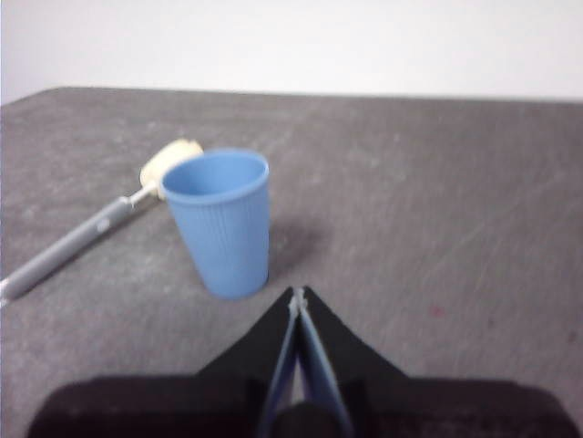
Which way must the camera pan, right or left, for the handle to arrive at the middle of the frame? Left
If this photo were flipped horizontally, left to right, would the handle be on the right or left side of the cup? Right
